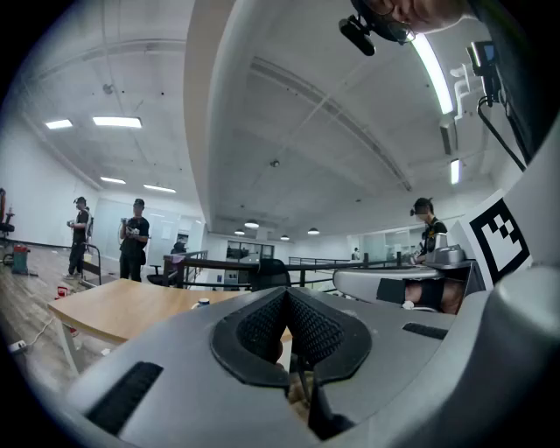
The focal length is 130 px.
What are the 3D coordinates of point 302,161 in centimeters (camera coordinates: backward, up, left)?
(-311.0, 154.4, -49.1)

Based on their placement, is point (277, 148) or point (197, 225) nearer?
point (277, 148)

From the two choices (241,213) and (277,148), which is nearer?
(277,148)

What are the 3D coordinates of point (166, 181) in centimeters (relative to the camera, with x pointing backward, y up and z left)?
(-414.9, 165.9, 463.5)

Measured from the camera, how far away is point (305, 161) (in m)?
3.10

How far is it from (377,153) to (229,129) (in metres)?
3.26

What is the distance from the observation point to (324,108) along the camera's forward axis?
170.2 centimetres

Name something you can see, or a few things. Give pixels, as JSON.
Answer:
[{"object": "cup", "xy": [202, 303]}]

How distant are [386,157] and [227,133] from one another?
142.04 inches

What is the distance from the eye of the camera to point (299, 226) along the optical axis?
666.0 centimetres

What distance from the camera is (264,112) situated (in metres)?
1.98

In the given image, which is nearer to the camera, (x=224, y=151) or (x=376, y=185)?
(x=224, y=151)

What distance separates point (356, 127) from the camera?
1.92 metres

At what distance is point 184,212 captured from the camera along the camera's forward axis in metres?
4.78

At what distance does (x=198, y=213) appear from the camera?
4.99 meters

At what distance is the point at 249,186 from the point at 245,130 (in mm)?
2005

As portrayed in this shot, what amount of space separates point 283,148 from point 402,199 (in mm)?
4674

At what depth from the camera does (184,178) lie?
13.352ft
